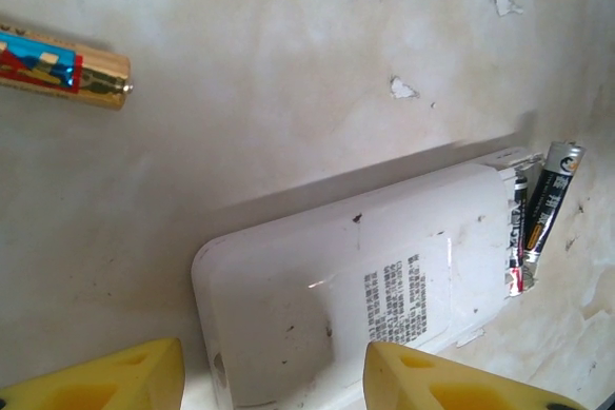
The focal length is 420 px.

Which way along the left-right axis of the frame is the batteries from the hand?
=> right
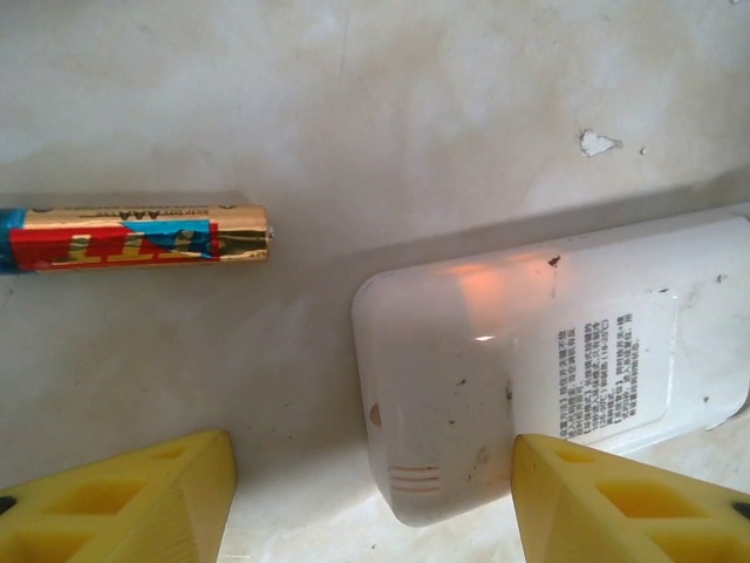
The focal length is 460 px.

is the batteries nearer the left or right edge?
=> left
